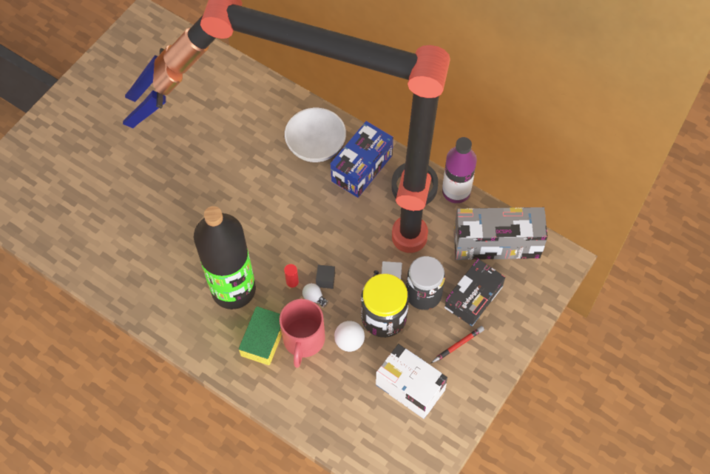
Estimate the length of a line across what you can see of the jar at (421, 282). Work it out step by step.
Physical span ≈ 6.8 cm
Opposite edges: (406, 280), (443, 285)
Apparent span = √((443 − 406)² + (285 − 280)²) = 37 px
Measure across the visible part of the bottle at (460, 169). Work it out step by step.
Physical span ≈ 5.7 cm
Opposite edges: (445, 167), (474, 172)
Apparent span = √((474 − 445)² + (172 − 167)²) = 29 px
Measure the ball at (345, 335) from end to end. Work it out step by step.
Physical span ≈ 5.5 cm
Opposite edges: (334, 335), (364, 335)
Apparent span = 364 − 334 = 30 px
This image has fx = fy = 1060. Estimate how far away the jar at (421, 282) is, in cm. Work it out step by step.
Depth = focal length × physical span ÷ apparent span = 1060 × 6.8 ÷ 37 = 194.8 cm
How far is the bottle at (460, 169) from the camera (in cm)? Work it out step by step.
Depth = focal length × physical span ÷ apparent span = 1060 × 5.7 ÷ 29 = 208.3 cm
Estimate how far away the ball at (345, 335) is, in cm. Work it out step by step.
Depth = focal length × physical span ÷ apparent span = 1060 × 5.5 ÷ 30 = 194.3 cm
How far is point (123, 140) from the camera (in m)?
2.218
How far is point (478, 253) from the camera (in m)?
2.062
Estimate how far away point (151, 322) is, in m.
2.033
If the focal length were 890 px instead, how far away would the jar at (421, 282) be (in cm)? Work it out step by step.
Depth = focal length × physical span ÷ apparent span = 890 × 6.8 ÷ 37 = 163.6 cm
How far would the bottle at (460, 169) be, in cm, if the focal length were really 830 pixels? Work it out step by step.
Depth = focal length × physical span ÷ apparent span = 830 × 5.7 ÷ 29 = 163.1 cm
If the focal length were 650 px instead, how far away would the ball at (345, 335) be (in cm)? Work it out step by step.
Depth = focal length × physical span ÷ apparent span = 650 × 5.5 ÷ 30 = 119.2 cm
